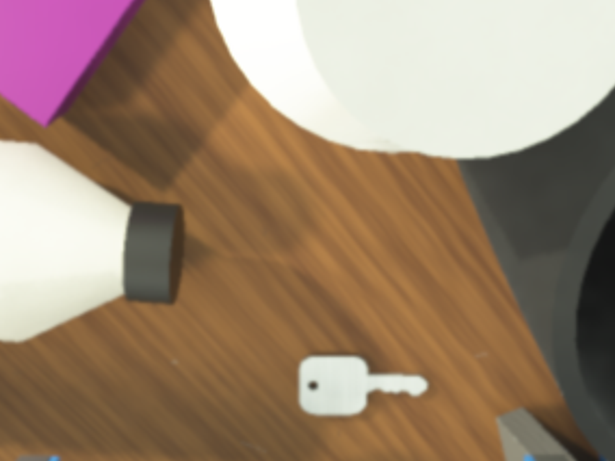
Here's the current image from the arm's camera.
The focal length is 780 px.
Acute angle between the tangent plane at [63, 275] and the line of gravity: 60°
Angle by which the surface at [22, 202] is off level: 54°
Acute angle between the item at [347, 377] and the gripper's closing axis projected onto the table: 0°
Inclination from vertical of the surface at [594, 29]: 90°
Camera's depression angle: 69°
